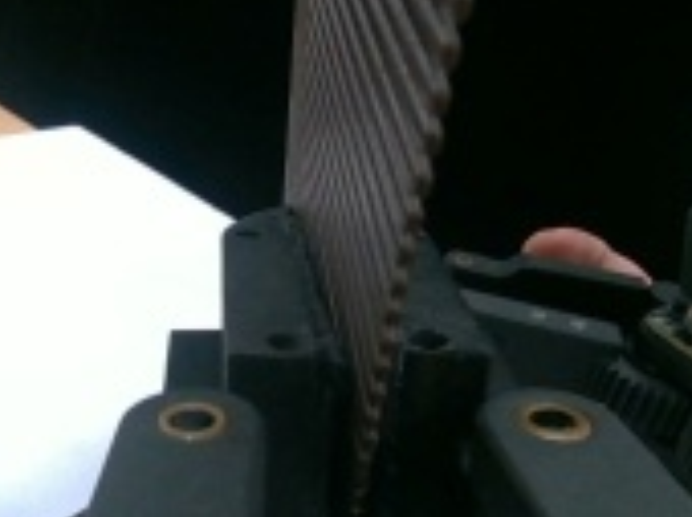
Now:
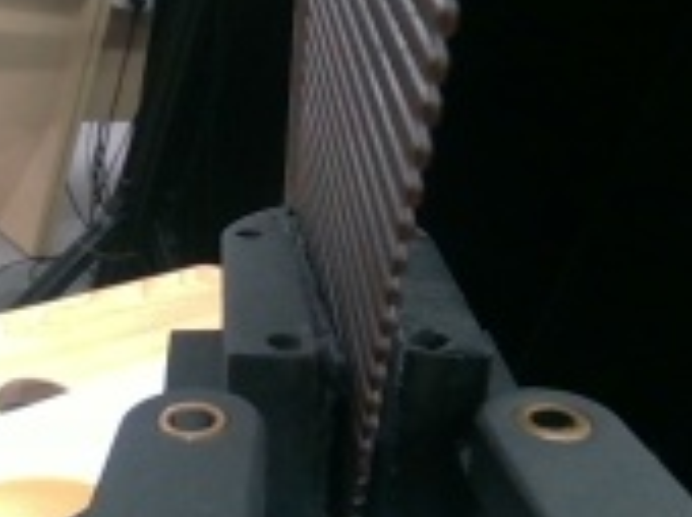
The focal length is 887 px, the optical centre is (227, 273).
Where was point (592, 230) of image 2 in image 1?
hidden
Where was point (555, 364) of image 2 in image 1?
hidden
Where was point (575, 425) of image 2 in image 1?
on the gripper
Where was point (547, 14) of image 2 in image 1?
out of view
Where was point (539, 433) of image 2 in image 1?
on the gripper
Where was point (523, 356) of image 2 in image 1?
hidden
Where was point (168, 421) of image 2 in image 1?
on the gripper
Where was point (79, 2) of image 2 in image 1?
out of view
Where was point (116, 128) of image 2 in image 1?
out of view
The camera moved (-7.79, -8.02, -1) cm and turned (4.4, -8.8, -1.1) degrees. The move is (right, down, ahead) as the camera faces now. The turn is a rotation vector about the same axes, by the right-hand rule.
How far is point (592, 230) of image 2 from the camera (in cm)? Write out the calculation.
Match in image 1: hidden, so can't triangulate
Depth ≈ 117.3 cm
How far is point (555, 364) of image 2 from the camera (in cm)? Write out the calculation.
Match in image 1: hidden, so can't triangulate
Depth ≈ 123.7 cm
